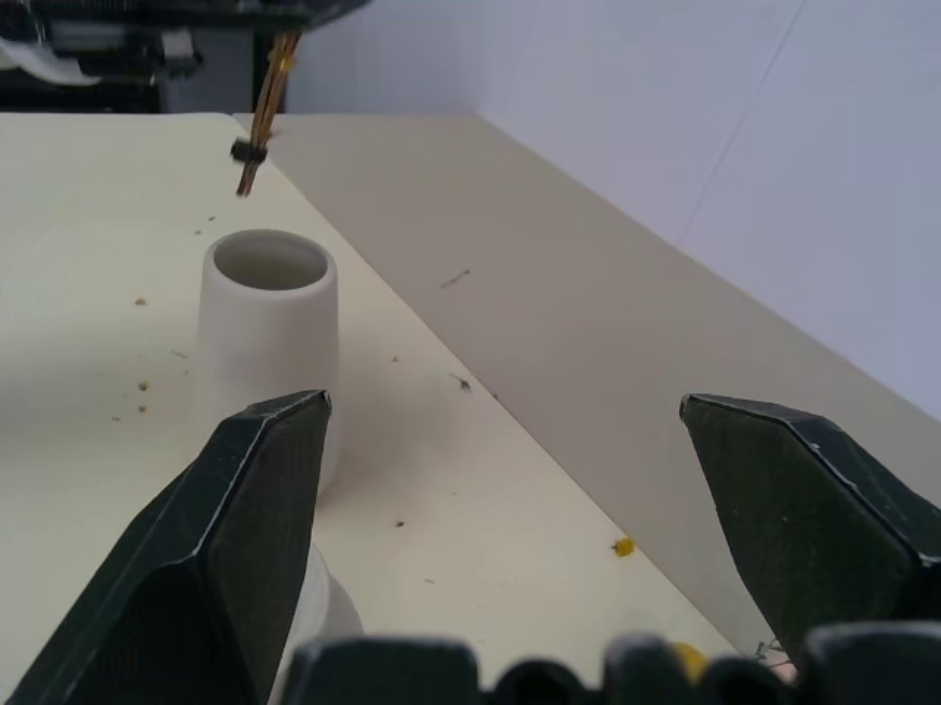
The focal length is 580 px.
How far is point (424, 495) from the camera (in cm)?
36.1
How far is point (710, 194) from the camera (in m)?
0.643
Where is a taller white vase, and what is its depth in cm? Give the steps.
Location: (266, 337)
Edge pixels: (196, 357), (337, 362)
Size in pixels = √((337 − 196)² + (362 − 357)²) = 141 px
Real size ≈ 6.5 cm
Distance = focal length × real size ÷ size in pixels = 580 × 6.5 ÷ 141 = 26.7 cm
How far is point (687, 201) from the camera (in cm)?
66.6
